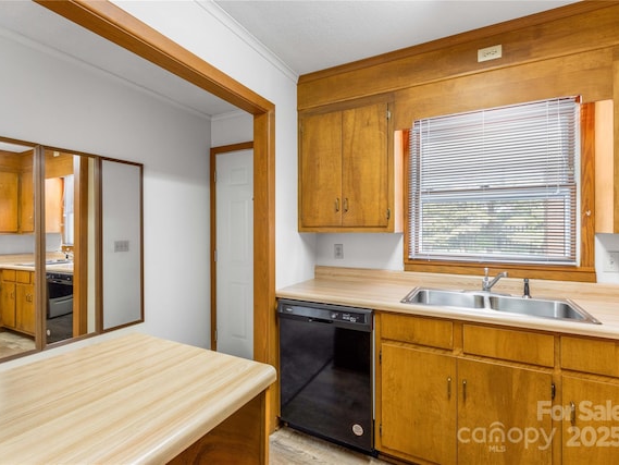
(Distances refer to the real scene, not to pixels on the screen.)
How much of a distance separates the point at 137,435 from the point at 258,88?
6.67 feet

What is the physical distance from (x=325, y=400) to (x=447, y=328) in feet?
2.94

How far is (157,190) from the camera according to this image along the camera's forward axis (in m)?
3.00

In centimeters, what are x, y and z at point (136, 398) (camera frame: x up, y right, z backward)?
(-41, -43, -80)

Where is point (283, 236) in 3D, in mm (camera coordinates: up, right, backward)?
(-32, -196, -2457)

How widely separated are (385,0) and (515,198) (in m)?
1.48

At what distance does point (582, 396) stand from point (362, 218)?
1.50 metres

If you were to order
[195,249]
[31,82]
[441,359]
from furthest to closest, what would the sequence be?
[195,249] → [31,82] → [441,359]

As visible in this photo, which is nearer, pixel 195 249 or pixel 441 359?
pixel 441 359

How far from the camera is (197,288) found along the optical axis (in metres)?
3.40

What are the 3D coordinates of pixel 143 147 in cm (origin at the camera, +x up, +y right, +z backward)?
(75, -147, -289)

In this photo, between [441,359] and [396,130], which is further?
[396,130]

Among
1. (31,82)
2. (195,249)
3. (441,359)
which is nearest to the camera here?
(441,359)

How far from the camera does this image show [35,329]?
2.19 meters

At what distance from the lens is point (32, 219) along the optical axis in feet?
7.23

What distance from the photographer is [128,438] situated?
650 mm

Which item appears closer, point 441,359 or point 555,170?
point 441,359

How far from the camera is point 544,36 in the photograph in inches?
76.4

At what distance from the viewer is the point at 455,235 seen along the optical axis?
2450 mm

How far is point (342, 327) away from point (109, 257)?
193cm

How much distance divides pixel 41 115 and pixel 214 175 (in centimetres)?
156

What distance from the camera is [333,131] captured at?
251cm

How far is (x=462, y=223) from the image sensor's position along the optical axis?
2427mm
